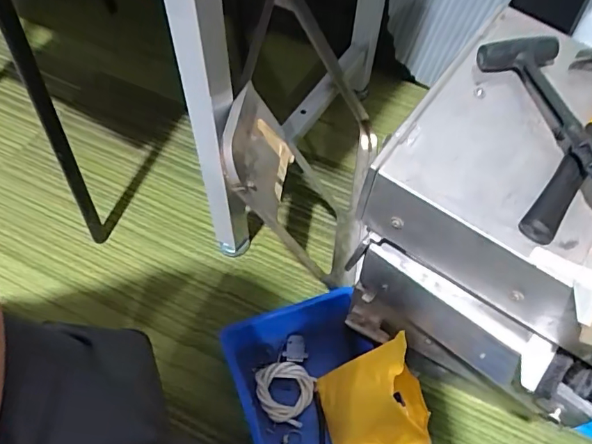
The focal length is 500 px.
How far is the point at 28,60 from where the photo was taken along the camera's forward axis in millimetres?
615

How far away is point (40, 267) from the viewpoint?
33.58 inches

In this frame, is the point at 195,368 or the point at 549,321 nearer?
the point at 549,321

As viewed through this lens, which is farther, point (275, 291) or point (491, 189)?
point (275, 291)

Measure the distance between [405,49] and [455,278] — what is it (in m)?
0.73

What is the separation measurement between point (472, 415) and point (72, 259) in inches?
27.07

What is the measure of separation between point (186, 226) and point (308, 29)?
1.373ft

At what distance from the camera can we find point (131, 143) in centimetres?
103.4

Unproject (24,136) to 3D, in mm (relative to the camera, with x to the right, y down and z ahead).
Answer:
(-545, -172, 1048)

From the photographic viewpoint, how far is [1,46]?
1.25 m

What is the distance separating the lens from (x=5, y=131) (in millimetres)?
1065

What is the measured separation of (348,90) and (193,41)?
0.66 m

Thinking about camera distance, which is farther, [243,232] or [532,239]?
[243,232]

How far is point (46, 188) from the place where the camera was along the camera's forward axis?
3.166 feet

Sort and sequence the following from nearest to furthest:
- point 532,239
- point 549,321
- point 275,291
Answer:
1. point 532,239
2. point 549,321
3. point 275,291

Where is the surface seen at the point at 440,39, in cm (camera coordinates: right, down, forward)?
(29.4, -37.1, 101.9)

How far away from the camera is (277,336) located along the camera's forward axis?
74.8 centimetres

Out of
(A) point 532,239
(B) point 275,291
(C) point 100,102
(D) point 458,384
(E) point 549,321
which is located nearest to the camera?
(A) point 532,239

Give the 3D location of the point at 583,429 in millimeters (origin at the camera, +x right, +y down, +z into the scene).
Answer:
(408, 295, 683)

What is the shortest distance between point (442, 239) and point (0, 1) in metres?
0.53

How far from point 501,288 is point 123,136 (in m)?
0.84

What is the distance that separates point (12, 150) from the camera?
103.2 centimetres

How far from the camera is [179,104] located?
1102 mm
